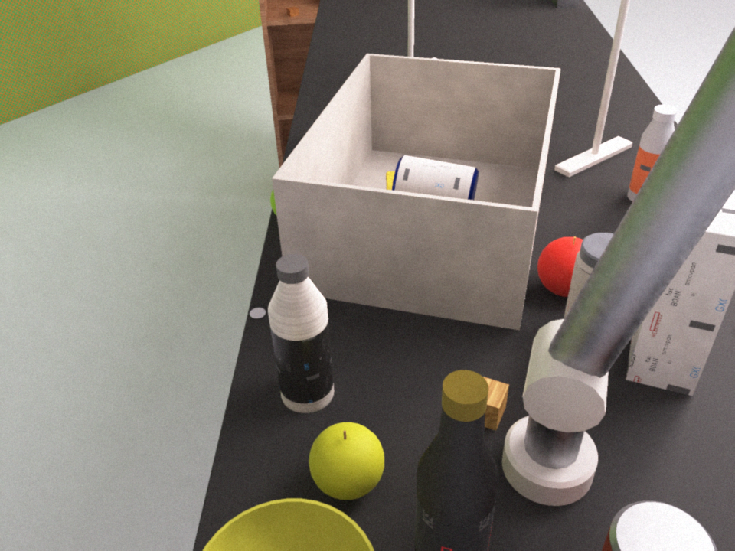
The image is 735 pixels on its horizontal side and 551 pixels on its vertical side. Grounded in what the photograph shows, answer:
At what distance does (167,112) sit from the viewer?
3164 mm

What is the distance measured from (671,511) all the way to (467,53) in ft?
4.026

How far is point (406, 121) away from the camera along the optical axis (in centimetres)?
113.2

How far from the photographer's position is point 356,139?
1.079 metres

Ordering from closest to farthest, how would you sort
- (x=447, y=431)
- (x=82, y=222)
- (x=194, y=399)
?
(x=447, y=431), (x=194, y=399), (x=82, y=222)

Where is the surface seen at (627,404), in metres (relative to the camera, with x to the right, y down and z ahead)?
(0.277, 0.138, 0.728)

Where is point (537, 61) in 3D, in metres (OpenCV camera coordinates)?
(0.369, -0.466, 1.486)

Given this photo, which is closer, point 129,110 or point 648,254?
point 648,254

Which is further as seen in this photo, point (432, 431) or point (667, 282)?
point (432, 431)

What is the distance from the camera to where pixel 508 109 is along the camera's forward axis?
107.2cm

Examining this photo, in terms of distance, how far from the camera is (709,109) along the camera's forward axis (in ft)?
1.319

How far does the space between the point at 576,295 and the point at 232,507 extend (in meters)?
0.424

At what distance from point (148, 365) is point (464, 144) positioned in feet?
3.828

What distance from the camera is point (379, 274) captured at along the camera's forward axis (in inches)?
32.67

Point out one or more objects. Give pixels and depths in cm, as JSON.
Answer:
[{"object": "can", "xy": [435, 178], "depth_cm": 92.2}, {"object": "coin", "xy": [257, 313], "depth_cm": 85.7}]

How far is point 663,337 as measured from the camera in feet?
2.309

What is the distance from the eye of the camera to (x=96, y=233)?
239.7 cm

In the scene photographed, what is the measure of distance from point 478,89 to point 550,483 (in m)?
0.656
